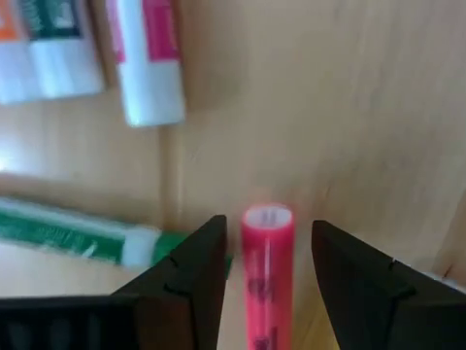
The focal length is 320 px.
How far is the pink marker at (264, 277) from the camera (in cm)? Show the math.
Actual size ≈ 1.7 cm
Endpoints: (244, 277), (292, 277)
Size in the image = 292 − 244 = 48 px
Distance = focal length × actual size ÷ size in the image = 320 × 1.7 ÷ 48 = 11.3 cm
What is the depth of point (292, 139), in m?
0.11
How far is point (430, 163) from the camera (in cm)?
10.0
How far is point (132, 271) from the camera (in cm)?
14.1
